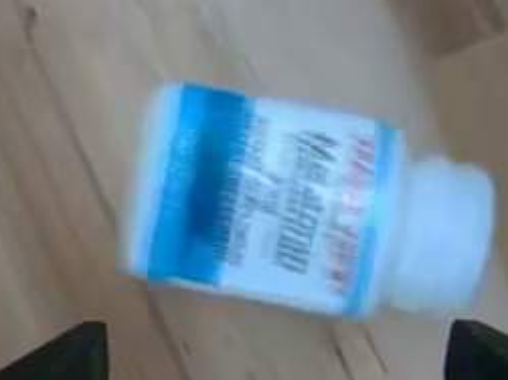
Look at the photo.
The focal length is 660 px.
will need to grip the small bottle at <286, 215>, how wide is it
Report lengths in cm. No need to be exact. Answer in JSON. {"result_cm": 5}
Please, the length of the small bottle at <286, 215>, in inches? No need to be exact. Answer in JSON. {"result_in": 3}
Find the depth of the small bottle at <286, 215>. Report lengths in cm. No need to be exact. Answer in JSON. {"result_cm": 15}
